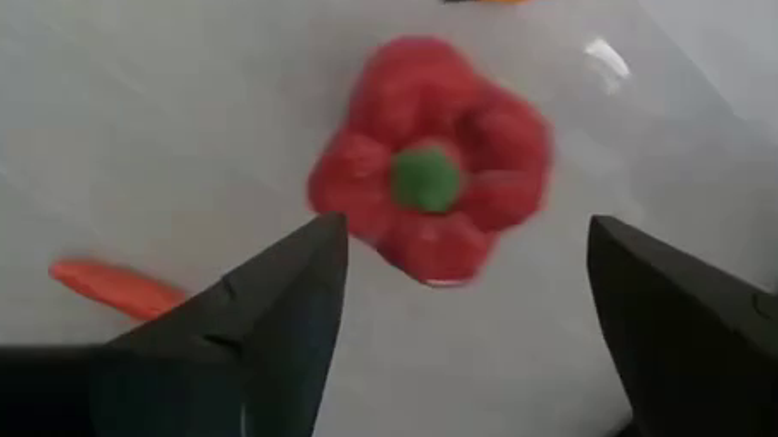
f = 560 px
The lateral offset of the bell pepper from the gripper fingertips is 0.8 centimeters left.
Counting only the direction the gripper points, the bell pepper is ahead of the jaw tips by 4.4 centimeters.
